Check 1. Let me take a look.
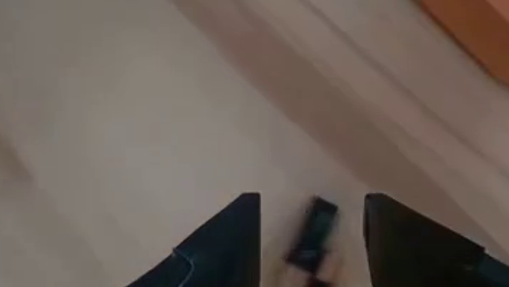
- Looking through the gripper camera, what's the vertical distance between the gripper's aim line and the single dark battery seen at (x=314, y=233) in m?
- Nudge it 0.059 metres down.
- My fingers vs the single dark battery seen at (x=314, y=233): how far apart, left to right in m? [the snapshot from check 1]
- Roughly 0.011 metres right for the single dark battery seen at (x=314, y=233).
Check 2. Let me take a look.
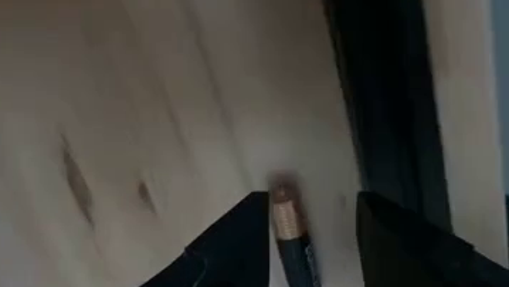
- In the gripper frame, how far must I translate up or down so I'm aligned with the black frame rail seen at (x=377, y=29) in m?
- Shift 0.041 metres up to line up.
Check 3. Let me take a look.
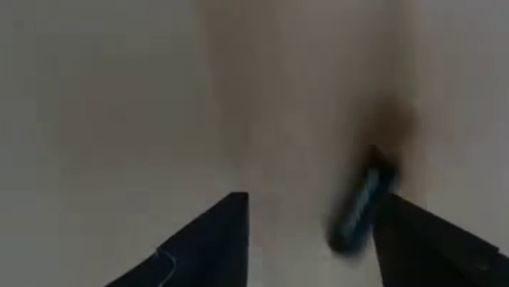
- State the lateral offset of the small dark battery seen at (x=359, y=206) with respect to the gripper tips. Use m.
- It comes to 0.015 metres right.
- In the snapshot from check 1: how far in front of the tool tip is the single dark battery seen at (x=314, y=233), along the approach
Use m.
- Close to 0.081 metres.
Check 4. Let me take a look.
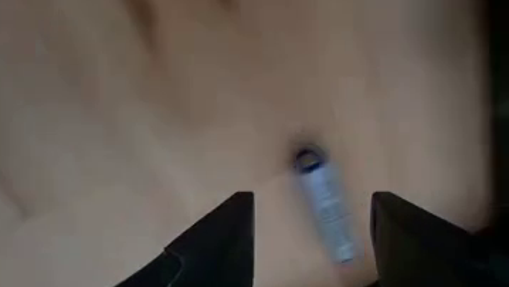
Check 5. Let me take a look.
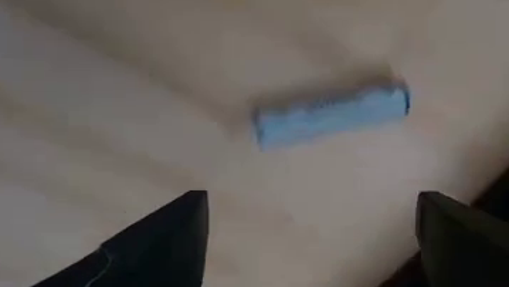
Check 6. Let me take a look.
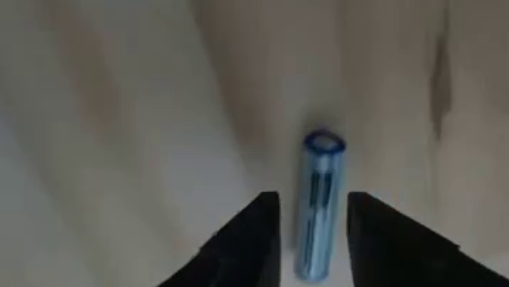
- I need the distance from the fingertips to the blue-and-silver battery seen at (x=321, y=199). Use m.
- 0.011 metres.
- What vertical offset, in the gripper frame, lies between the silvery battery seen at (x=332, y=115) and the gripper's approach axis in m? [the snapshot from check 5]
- Looks like 0.013 metres up.
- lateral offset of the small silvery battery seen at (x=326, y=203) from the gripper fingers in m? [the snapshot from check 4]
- Estimate: 0.008 metres right.
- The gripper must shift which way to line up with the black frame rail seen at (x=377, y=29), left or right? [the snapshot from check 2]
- Right, as far as I can tell.
